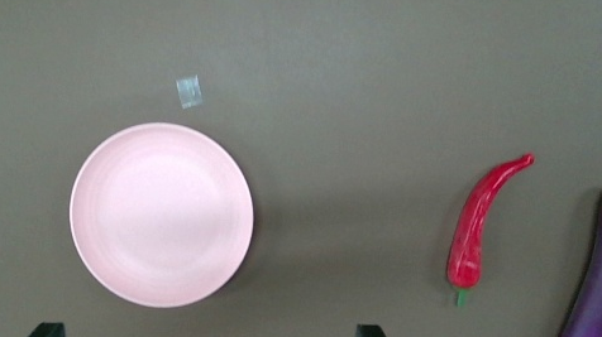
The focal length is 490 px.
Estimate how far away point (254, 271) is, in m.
0.543
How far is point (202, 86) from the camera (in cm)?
53.6
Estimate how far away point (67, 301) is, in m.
0.559
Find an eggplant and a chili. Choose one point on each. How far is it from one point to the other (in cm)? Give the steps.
Eggplant: at (600, 289), depth ≈ 49.3 cm
Chili: at (469, 244), depth ≈ 50.4 cm
Gap in the image plane ≈ 13.5 cm
Depth gap = 50.4 − 49.3 = 1.1 cm
Distance = √(gap in the image plane² + depth gap²) = √(13.5² + 1.1²) = 13.5 cm
